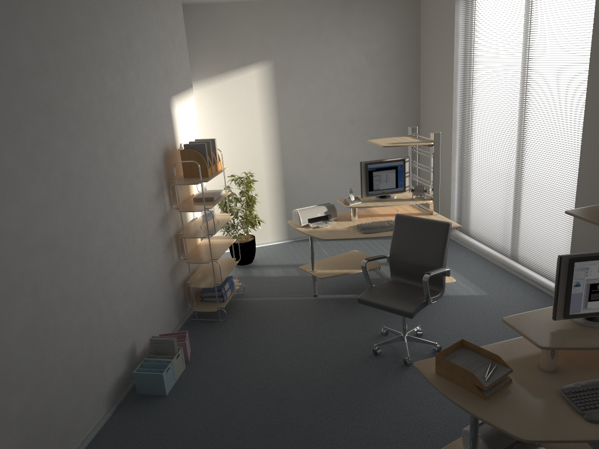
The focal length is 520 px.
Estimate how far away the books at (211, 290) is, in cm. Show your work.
Endpoints: (199, 294), (233, 278)
Real span ≈ 37.3 cm
Apparent span = √((233 − 199)² + (294 − 278)²) = 38 px
Distance = focal length × real span / apparent span = 520 × 37.3 / 38 = 510.4 cm
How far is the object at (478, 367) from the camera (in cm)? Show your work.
Endpoints: (440, 351), (500, 379)
Real span ≈ 34.6 cm
Apparent span = √((500 − 440)² + (379 − 351)²) = 66 px
Distance = focal length × real span / apparent span = 520 × 34.6 / 66 = 272.6 cm
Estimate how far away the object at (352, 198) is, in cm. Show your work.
Endpoints: (349, 188), (361, 203)
Real span ≈ 19.2 cm
Apparent span = √((361 − 349)² + (203 − 188)²) = 19 px
Distance = focal length × real span / apparent span = 520 × 19.2 / 19 = 525.5 cm
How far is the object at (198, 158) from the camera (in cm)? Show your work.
Endpoints: (182, 169), (211, 169)
Real span ≈ 26.4 cm
Apparent span = 211 − 182 = 29 px
Distance = focal length × real span / apparent span = 520 × 26.4 / 29 = 473.4 cm
